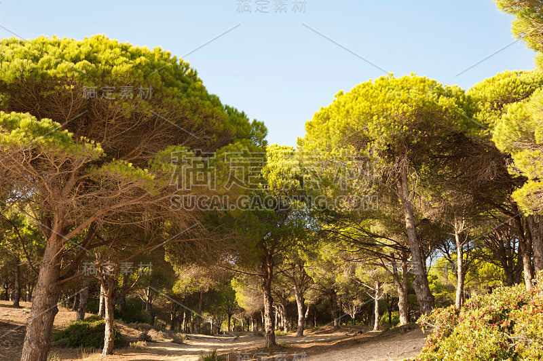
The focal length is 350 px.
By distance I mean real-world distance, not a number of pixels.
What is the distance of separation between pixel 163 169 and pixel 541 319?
22.5 feet

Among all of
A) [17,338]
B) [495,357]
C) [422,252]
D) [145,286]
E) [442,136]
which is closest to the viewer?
[495,357]

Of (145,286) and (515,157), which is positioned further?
(145,286)

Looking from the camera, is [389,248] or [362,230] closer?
[362,230]

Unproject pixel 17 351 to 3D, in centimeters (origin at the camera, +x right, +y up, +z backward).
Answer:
(-933, -631, -1291)

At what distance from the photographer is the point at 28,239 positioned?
1827cm

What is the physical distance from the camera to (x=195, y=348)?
18.6 meters

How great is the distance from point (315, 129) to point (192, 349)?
509 inches

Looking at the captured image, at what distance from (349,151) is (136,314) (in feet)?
81.5

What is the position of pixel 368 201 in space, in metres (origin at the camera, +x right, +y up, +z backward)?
(3.42, -0.73, -12.32)

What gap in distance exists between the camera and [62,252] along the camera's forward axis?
369 inches

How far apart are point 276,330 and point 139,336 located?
19.1 meters

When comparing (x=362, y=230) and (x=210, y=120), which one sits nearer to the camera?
(x=210, y=120)

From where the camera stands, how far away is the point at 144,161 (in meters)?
9.03

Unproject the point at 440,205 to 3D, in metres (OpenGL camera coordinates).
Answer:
(6.54, -0.98, -13.55)

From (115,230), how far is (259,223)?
4853 mm

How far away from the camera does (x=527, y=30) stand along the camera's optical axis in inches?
301

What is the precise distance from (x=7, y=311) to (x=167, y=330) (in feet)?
39.4

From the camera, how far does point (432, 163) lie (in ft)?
41.4

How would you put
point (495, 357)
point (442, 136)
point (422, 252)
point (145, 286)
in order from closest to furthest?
point (495, 357) → point (442, 136) → point (422, 252) → point (145, 286)

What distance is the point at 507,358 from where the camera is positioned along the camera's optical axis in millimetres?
4953

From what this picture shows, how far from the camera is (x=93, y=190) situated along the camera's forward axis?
28.1 ft

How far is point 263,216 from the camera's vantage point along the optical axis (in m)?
13.8
